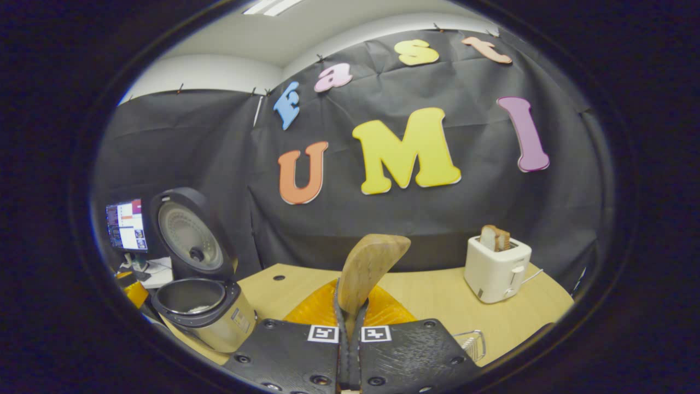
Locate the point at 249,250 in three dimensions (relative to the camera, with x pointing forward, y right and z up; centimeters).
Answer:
(104.6, -65.6, -28.3)

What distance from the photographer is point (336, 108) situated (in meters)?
0.698

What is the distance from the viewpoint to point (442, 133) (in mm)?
492

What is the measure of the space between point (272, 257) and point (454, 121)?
1.207 meters

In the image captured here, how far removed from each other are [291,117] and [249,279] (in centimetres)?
97.4

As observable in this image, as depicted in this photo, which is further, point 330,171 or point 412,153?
point 330,171

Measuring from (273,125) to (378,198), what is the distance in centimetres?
85.2

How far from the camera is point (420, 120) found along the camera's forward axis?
1.707ft

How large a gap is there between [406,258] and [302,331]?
0.628 meters

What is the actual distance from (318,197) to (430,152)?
507 mm

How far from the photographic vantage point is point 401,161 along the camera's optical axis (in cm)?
58.3

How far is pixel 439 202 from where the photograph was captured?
538 mm

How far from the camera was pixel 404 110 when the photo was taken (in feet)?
1.781

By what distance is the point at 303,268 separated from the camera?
804 mm

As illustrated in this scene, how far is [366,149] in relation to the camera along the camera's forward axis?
25.44 inches

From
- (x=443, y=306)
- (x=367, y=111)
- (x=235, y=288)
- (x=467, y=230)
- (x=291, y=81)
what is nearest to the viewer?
(x=235, y=288)

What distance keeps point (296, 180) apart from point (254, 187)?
0.369m

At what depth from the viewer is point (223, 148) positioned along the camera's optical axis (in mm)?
862

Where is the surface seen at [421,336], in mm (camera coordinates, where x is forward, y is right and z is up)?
(60, 35, -66)

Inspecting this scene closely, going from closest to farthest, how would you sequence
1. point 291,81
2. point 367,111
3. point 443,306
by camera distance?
point 443,306
point 367,111
point 291,81

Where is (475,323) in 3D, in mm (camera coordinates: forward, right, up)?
(242, 283, -278)

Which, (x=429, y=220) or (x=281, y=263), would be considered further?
(x=281, y=263)

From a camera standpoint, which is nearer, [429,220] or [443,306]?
[443,306]
